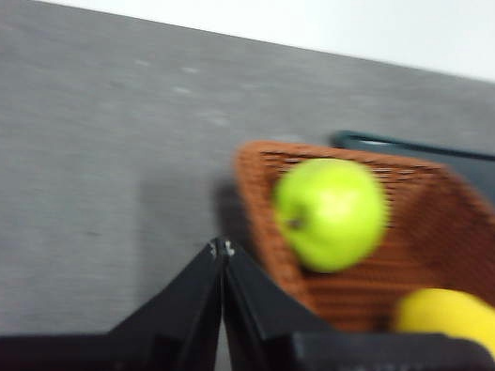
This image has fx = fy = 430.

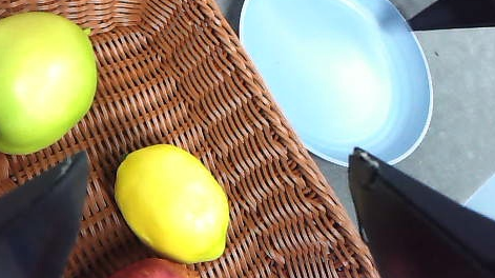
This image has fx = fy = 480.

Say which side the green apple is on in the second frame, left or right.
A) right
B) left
B

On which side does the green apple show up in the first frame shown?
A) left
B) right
B

